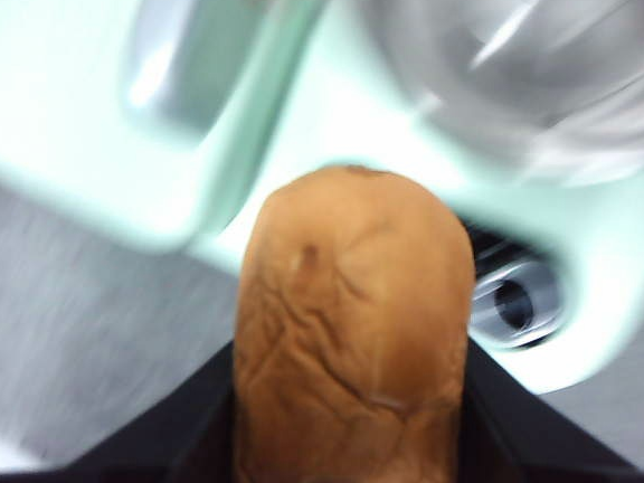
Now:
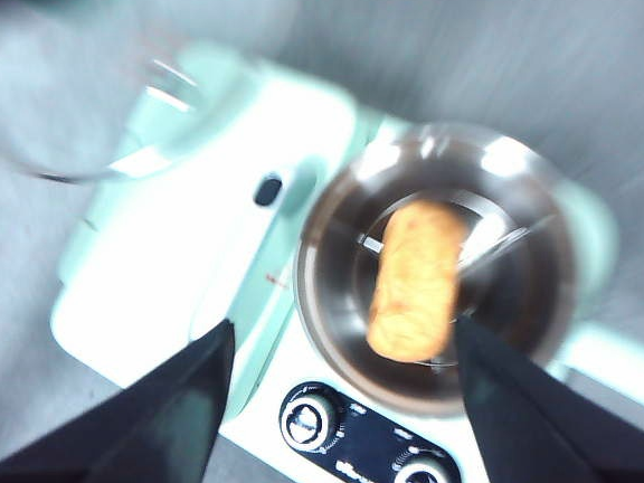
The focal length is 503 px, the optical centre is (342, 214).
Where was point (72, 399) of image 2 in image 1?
[5, 239]
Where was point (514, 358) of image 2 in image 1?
on the gripper
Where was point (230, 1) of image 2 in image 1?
out of view
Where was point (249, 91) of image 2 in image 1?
out of view
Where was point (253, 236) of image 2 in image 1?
out of view
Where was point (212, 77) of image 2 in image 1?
out of view
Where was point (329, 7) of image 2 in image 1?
out of view
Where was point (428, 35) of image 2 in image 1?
out of view
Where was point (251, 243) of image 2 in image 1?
out of view
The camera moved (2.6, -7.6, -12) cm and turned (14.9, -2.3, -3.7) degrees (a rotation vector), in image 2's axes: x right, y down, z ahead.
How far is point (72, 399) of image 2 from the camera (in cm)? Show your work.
Same point in image 1: (5, 239)
Lens distortion: small
Without the rotation = (5, 239) rotated by (-14.9, 2.3, 3.7) degrees = (15, 350)
Parallax in x = 15 - 72 = -57 px
Pixels from centre = 15 - 342 = -327 px
Depth = (focal length · move right - pixels from centre · move ahead) / parallax = (503 · 2.6 - (-327) · (-12)) / (-57) = (1307.8 - 3924) / (-57) = -2616.2 / (-57) = 45.9 cm
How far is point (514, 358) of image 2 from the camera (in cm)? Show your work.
Same point in image 1: it moves with the camera, so can't triangulate
Depth by eye ≈ 9.8 cm
